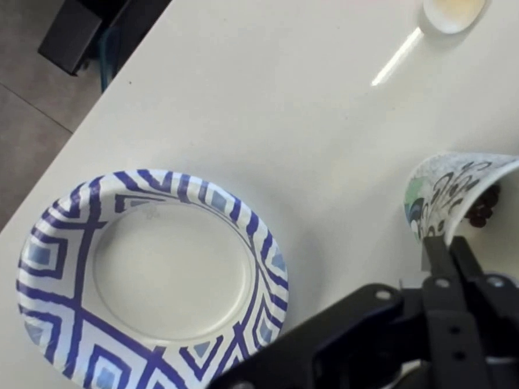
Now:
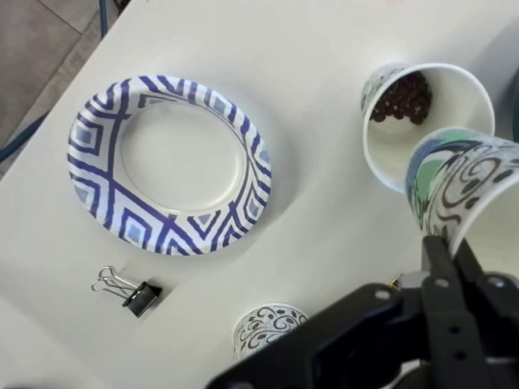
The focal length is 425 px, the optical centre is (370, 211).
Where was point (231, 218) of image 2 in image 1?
[236, 346]
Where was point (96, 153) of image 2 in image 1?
[58, 275]
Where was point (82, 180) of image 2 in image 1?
[36, 314]
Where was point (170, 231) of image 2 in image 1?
[156, 370]
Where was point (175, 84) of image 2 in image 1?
[160, 179]
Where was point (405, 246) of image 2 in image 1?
hidden
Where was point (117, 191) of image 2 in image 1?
[86, 323]
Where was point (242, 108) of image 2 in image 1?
[249, 203]
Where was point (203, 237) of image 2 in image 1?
[199, 377]
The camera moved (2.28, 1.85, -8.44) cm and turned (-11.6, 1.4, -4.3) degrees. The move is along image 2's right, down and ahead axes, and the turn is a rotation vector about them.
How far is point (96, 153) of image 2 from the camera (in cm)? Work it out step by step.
Match in image 1: (58, 275)
Lens distortion: small
With the camera's turn undone = (58, 275) rotated by (11.6, -1.4, 4.3) degrees = (42, 165)
Disparity in x = 42 − 96 = -54 px
Pixels from centre = 42 − 370 = -328 px
Depth = (focal length × move right − pixels from centre × move ahead) ÷ disparity = (425 × 2.28 − (-328) × (-8.44)) ÷ (-54) = (969 − 2768.32) ÷ (-54) = -1799.32 ÷ (-54) = 33.3 cm
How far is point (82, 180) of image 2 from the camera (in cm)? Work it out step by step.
Match in image 1: (36, 314)
Lens distortion: small
With the camera's turn undone = (36, 314) rotated by (11.6, -1.4, 4.3) degrees = (23, 202)
Disparity in x = 23 − 82 = -59 px
Pixels from centre = 23 − 370 = -347 px
Depth = (focal length × move right − pixels from centre × move ahead) ÷ disparity = (425 × 2.28 − (-347) × (-8.44)) ÷ (-59) = (969 − 2928.68) ÷ (-59) = -1959.68 ÷ (-59) = 33.2 cm
